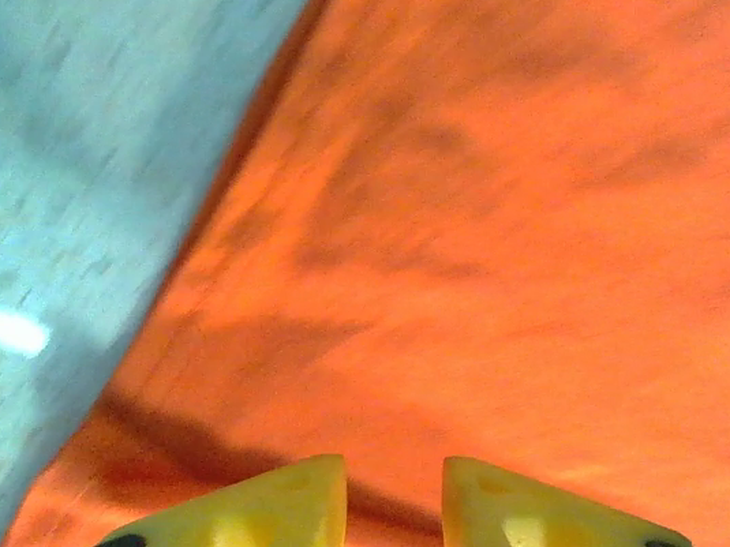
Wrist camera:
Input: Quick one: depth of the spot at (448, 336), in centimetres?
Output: 15.4 centimetres.
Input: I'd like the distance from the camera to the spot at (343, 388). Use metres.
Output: 0.151 metres.
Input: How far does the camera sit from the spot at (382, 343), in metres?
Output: 0.150 metres.
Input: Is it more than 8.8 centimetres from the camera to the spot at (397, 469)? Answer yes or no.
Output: Yes.
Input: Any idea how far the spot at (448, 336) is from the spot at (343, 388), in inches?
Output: 1.3 inches.
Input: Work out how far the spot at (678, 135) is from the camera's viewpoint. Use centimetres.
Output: 15.4 centimetres.
